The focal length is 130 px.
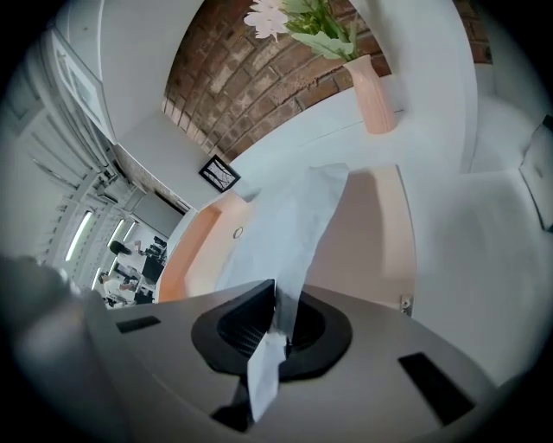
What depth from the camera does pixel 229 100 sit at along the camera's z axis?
36.2cm

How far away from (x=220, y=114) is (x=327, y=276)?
61.8 centimetres

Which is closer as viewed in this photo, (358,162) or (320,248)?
(320,248)

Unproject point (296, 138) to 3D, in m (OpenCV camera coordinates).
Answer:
(0.059, -0.226, 0.339)

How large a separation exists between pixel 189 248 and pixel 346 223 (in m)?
0.417

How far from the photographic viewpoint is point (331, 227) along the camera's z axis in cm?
14.0

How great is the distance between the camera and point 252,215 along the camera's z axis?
0.876 feet

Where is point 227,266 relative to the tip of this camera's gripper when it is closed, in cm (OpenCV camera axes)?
(-7.0, 2.4, 8.6)

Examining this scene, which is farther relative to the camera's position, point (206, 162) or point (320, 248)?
point (206, 162)

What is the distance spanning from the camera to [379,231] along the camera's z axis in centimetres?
10.1

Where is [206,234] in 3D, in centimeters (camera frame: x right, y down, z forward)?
(-22.7, 5.5, 39.1)

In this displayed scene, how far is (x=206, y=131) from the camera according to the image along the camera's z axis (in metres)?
0.514

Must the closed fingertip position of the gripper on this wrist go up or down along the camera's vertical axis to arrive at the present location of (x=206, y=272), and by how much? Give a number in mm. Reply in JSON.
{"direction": "down", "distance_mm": 69}

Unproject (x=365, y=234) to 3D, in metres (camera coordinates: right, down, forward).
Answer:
(0.084, 0.016, 0.109)

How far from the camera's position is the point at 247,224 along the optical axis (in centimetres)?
25.8

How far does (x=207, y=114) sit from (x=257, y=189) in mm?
438

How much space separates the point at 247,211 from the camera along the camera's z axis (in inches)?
11.79

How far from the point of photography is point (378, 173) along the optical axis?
0.446ft

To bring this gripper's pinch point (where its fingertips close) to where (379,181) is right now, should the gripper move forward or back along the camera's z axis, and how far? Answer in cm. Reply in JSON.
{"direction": "forward", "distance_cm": 2.2}

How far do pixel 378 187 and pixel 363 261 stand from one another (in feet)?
0.293

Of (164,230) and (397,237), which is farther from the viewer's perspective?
(164,230)

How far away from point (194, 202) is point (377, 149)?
61.0 cm

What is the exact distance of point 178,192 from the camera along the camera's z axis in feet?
1.492

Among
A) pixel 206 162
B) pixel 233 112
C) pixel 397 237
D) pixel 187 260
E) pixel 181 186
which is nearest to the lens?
pixel 397 237

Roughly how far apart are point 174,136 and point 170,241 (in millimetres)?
1300

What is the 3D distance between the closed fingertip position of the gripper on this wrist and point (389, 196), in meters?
0.146

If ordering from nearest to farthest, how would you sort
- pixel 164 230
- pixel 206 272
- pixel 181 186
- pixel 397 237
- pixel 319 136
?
pixel 397 237, pixel 206 272, pixel 319 136, pixel 181 186, pixel 164 230
